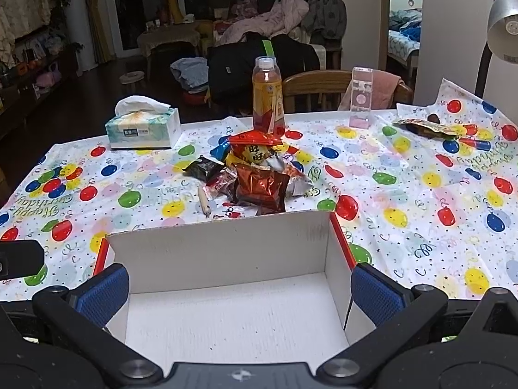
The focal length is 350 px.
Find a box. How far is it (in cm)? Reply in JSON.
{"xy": [137, 129], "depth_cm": 75.1}
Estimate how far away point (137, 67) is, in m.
4.072
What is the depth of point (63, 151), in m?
0.817
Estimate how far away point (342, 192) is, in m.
0.569
